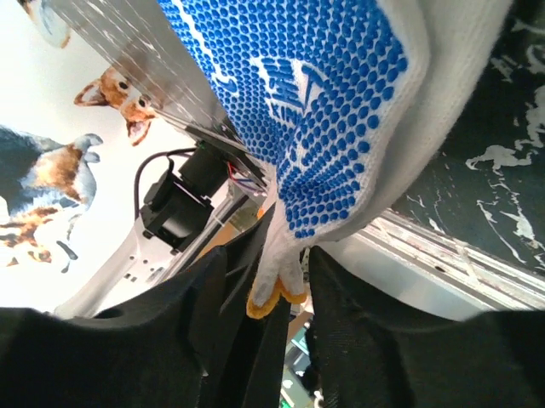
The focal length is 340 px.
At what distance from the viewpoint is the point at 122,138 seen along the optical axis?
2.319 ft

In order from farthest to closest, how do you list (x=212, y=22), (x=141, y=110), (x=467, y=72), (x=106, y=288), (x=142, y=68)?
(x=141, y=110) > (x=106, y=288) > (x=142, y=68) > (x=212, y=22) > (x=467, y=72)

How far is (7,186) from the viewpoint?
0.631m

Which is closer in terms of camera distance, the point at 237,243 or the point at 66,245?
the point at 237,243

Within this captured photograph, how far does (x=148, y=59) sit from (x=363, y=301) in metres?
0.337

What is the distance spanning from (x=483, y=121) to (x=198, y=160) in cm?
41.5

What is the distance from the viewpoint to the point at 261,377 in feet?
0.556

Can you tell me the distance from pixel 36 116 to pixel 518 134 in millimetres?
749

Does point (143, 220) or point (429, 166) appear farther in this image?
point (143, 220)

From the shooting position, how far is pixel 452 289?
24.4 centimetres

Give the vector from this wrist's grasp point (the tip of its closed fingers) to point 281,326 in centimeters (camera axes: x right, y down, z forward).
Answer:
(0.7, 4.2, 2.3)

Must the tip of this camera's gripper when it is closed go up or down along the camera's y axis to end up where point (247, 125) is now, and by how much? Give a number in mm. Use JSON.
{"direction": "up", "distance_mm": 60}

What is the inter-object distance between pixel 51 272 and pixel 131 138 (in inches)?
13.50

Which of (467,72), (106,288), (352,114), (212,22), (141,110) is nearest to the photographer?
(467,72)

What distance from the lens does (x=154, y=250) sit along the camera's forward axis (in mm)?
452

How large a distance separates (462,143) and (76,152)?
73.5 centimetres

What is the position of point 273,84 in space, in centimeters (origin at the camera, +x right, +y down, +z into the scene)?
(0.0, -4.7, 12.8)

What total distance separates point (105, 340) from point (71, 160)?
74.6 cm

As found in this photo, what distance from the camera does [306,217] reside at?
12.0cm

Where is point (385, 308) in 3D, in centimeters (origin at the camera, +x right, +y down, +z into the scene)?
(2.6, 2.4, 7.8)

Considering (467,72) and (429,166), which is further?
(429,166)

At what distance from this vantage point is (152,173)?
0.764 metres

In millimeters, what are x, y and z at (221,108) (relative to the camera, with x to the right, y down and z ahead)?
(-45, -87, 291)

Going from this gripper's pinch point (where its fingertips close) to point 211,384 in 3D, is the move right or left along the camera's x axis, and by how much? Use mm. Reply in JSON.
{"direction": "left", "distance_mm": 28}

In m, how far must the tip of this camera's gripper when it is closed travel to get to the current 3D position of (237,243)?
0.054

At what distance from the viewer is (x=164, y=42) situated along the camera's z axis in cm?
24.3

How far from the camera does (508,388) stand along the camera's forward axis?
0.032 m
